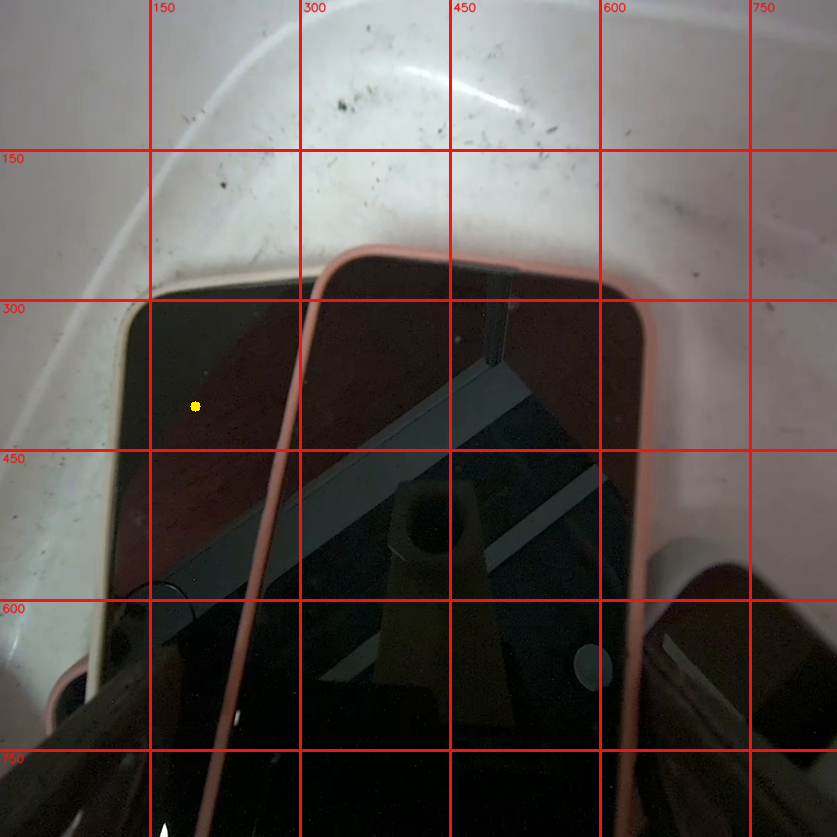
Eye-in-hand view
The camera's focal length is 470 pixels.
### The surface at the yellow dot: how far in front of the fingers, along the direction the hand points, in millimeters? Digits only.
44

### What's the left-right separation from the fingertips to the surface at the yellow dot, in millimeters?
left: 50

